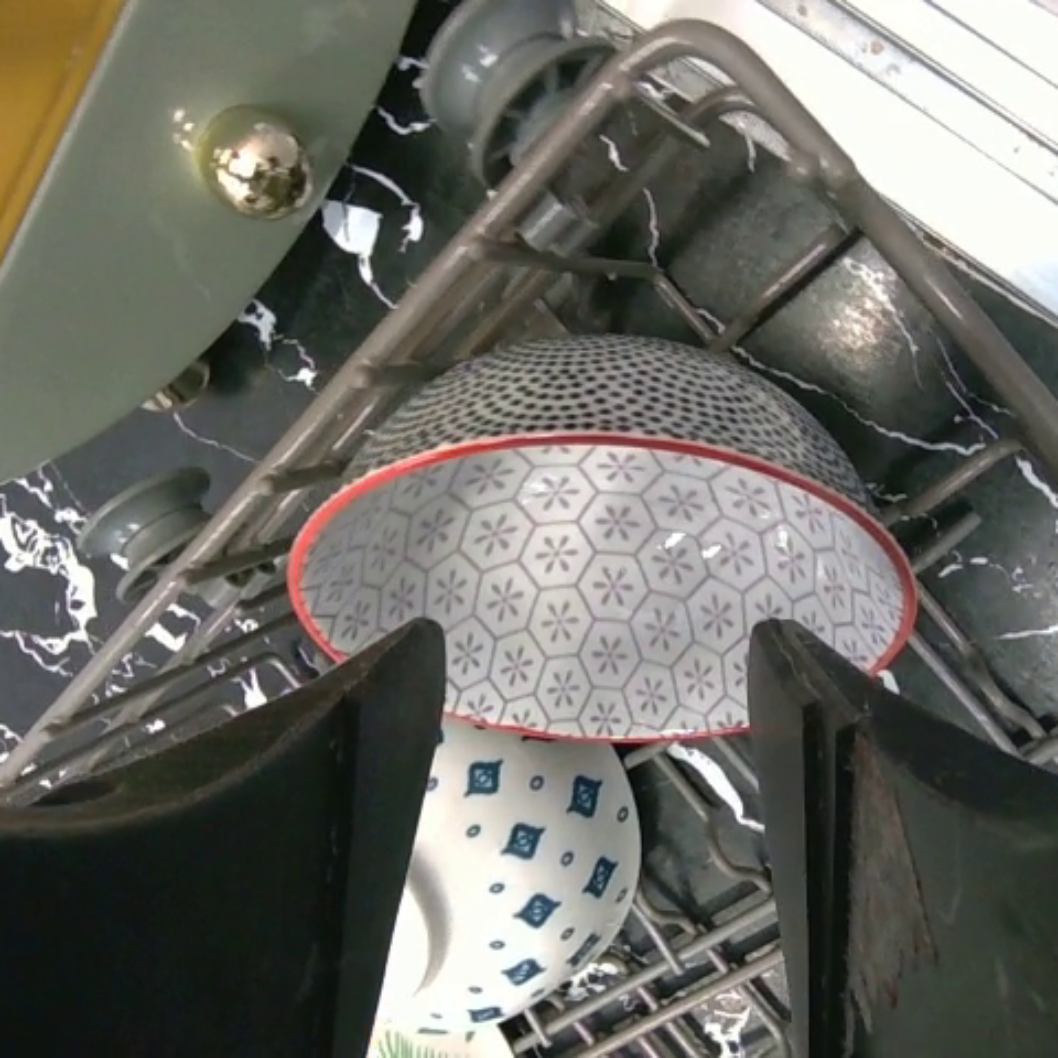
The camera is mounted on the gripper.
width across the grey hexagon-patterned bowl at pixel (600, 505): 9.7 cm
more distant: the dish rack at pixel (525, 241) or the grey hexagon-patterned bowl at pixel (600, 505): the grey hexagon-patterned bowl
